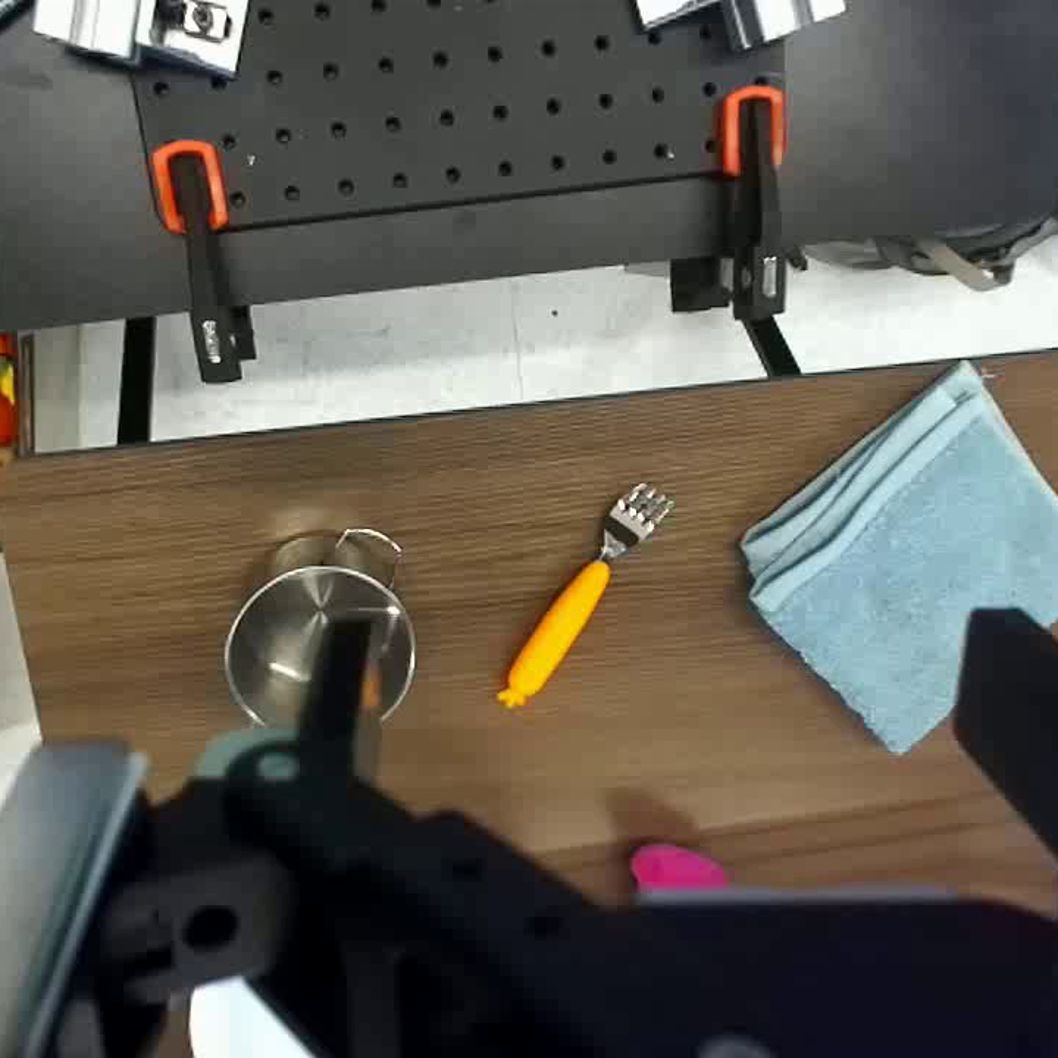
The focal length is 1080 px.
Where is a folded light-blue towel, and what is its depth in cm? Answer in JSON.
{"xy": [907, 566], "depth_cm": 61.6}
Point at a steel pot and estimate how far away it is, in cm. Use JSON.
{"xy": [276, 634], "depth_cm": 60.7}
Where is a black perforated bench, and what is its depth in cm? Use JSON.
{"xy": [459, 119], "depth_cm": 51.0}
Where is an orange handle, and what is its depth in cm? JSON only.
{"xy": [560, 634], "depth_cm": 61.8}
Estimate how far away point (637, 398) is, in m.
0.599
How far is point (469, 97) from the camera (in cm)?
50.7
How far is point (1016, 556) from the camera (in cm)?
61.1
